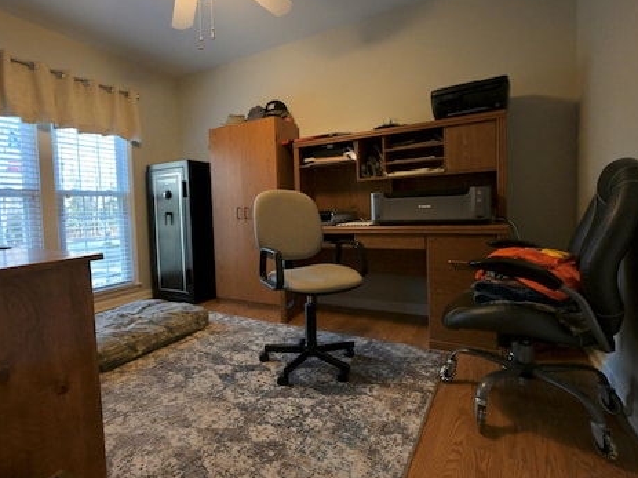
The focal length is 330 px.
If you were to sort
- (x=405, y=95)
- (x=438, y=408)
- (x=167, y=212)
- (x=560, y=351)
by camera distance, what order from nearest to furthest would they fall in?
(x=438, y=408) < (x=560, y=351) < (x=405, y=95) < (x=167, y=212)

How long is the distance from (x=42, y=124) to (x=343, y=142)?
2.48 m

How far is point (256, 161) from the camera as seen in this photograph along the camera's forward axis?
2.80m

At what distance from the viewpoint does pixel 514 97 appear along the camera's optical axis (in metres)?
2.45

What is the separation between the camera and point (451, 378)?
182cm

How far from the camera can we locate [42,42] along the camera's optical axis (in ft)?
7.85

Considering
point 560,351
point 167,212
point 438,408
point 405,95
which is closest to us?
point 438,408

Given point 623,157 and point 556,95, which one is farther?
point 556,95

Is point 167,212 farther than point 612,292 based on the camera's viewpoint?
Yes

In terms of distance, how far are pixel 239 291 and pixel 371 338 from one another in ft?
4.28

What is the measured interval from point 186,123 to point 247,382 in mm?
3034

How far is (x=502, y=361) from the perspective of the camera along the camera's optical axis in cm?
160

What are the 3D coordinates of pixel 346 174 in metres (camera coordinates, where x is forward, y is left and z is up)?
(2.91, -0.21, 0.57)

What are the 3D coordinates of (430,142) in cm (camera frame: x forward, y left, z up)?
(238, -75, 67)

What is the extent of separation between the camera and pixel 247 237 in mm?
2970

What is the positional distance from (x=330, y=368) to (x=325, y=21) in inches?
105

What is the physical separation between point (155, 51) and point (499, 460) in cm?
379

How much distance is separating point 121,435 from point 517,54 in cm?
319

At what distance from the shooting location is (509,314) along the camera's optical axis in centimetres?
139

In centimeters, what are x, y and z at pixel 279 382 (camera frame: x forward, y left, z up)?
(174, 22, -73)

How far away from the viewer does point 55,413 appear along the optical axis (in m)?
0.78

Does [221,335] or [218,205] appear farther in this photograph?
[218,205]

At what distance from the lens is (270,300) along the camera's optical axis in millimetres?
2919
